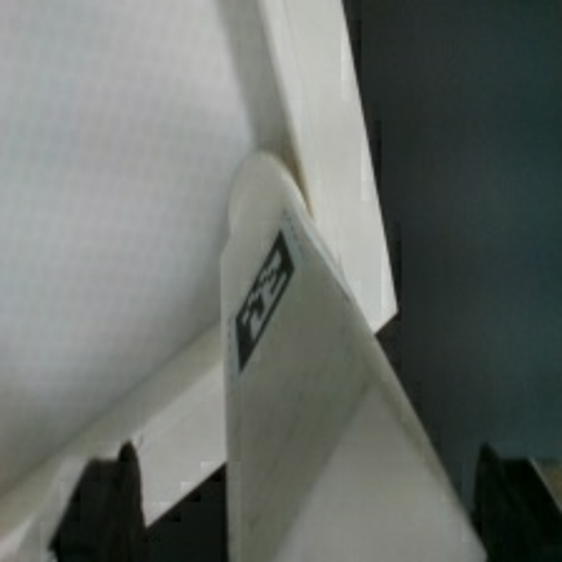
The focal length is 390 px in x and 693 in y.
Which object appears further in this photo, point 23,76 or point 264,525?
point 23,76

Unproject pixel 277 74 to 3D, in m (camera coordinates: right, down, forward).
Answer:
(-0.003, -0.045, 0.156)

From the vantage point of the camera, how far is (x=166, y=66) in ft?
0.553

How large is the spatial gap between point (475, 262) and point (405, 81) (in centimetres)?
7.3

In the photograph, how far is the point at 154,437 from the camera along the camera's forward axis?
0.570 ft

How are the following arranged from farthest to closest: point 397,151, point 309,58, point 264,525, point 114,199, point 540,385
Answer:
point 540,385 > point 397,151 > point 114,199 > point 309,58 > point 264,525

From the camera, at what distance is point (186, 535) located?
218 mm

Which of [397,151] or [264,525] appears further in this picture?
[397,151]

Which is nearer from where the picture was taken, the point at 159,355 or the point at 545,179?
the point at 159,355

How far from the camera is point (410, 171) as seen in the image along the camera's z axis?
200 mm

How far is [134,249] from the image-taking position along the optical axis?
0.595 ft

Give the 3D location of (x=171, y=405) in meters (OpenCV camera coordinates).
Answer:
(-0.049, 0.032, 0.173)

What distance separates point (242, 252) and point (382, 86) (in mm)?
95

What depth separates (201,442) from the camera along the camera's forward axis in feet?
0.581

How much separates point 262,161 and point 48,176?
0.090m

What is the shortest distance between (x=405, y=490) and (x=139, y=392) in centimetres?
15.9

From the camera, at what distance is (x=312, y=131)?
0.521ft

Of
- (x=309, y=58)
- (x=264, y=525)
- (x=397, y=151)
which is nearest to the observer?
(x=264, y=525)

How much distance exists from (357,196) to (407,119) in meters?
0.047

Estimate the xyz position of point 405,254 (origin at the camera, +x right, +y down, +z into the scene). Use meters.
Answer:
(0.063, -0.006, 0.209)

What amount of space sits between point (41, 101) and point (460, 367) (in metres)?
0.224

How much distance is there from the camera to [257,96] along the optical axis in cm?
17.8

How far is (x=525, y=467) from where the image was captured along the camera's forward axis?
0.252 feet
